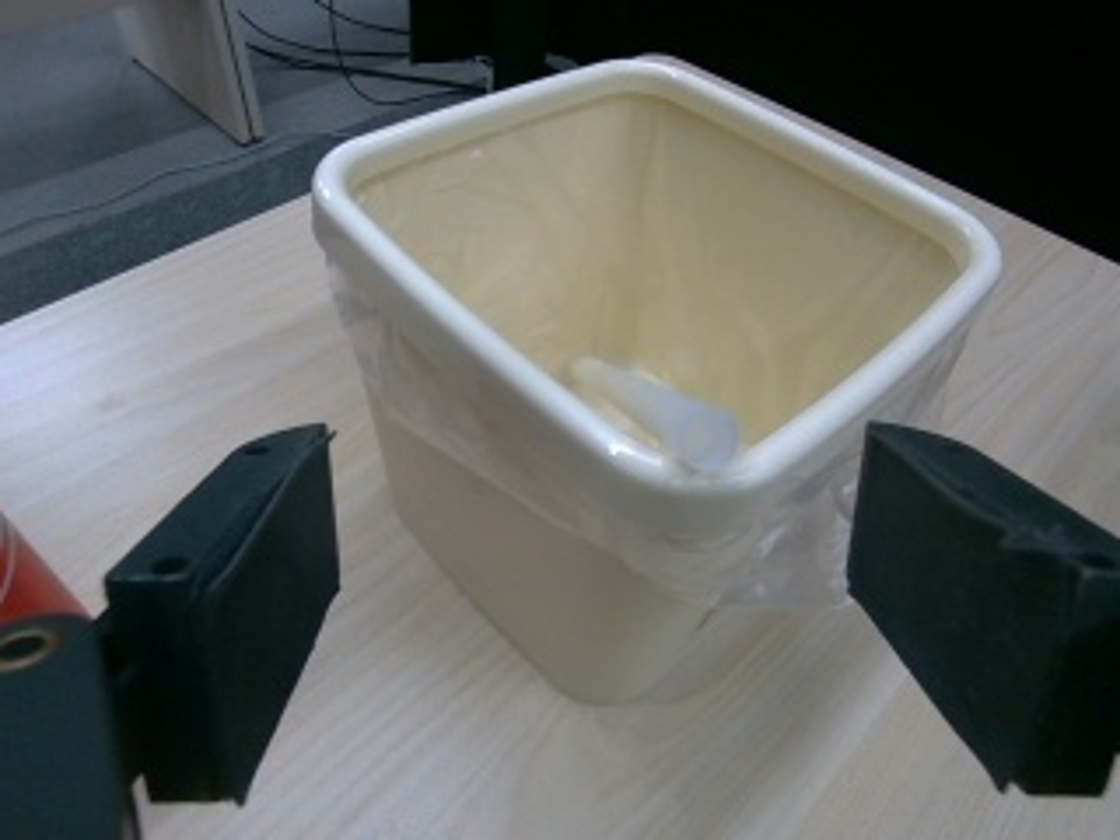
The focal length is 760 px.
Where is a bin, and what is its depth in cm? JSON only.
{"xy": [607, 218], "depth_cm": 31.7}
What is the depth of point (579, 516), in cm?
18.5
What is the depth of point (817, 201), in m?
0.261
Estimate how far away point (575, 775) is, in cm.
25.9
